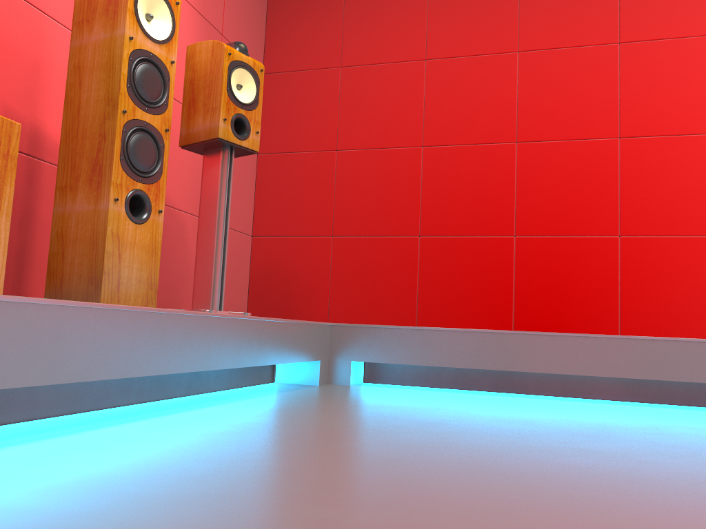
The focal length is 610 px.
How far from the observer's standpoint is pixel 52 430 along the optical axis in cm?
120

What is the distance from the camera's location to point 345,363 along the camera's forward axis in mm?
2516

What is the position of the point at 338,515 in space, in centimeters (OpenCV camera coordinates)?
(-2, 30, 73)

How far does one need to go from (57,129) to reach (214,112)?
55 cm

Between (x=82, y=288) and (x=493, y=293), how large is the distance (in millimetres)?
2092

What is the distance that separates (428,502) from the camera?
2.65ft

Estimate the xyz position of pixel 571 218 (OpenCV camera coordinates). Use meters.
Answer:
(1.11, -0.24, 3.09)

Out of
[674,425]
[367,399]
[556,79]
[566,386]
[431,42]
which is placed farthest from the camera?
[431,42]

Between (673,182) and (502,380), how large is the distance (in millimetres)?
1363

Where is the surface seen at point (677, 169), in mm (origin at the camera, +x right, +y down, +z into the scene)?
(1579, -465, 2975)

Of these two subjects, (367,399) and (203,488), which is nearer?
(203,488)

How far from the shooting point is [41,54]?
81.7 inches

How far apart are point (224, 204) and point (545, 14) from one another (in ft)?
6.92

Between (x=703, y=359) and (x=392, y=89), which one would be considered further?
(x=392, y=89)

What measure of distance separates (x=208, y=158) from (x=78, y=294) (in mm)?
847

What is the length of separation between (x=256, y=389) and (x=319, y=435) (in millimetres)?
939

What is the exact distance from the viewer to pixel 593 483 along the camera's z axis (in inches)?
38.0

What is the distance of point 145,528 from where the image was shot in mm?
655

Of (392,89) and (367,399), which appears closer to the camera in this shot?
(367,399)

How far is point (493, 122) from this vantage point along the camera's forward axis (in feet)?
10.7

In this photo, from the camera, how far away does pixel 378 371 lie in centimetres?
268

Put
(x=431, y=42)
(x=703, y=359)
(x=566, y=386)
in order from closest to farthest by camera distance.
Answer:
(x=703, y=359) < (x=566, y=386) < (x=431, y=42)

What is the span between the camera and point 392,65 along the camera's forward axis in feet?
11.4
